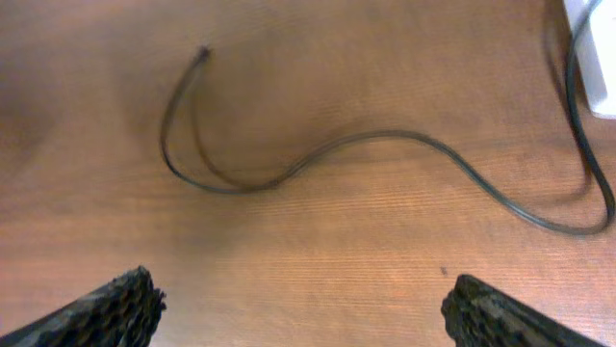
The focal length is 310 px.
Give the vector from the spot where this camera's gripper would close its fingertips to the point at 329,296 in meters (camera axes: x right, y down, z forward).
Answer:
(0.020, 0.064, 0.154)

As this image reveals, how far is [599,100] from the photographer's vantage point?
0.210 metres

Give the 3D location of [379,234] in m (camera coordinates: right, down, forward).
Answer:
(0.059, 0.049, 0.247)

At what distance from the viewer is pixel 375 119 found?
0.270 metres

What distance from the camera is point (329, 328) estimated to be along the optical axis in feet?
0.797

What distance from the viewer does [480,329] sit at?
0.261ft

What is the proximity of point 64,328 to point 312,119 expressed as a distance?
0.250 meters

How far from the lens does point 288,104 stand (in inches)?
11.96

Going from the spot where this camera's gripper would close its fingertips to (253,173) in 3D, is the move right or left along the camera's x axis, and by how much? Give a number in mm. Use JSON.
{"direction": "left", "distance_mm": 49}

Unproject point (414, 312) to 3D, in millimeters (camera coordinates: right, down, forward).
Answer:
(79, 102, 226)

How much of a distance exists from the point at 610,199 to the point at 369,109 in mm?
177

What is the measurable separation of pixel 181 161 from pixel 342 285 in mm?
207

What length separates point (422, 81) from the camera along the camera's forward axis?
0.265 m

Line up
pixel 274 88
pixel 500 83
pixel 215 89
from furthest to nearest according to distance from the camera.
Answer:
pixel 215 89, pixel 274 88, pixel 500 83

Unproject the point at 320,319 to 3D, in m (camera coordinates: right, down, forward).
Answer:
(0.012, 0.116, 0.247)

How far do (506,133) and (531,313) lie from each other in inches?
8.12

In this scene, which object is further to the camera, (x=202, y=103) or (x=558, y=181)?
(x=202, y=103)

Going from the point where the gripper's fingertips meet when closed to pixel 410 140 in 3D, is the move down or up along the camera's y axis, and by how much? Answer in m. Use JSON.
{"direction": "up", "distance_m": 0.061}

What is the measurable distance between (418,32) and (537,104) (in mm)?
113

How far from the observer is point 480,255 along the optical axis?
0.220m

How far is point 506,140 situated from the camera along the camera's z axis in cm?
23.2

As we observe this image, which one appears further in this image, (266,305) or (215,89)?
(215,89)

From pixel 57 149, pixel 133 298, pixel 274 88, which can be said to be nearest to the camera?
pixel 133 298

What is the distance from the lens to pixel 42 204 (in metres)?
0.390

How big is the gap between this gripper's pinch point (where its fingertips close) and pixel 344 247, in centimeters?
16.4

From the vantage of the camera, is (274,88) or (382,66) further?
(274,88)

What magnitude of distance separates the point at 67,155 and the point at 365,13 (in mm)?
397
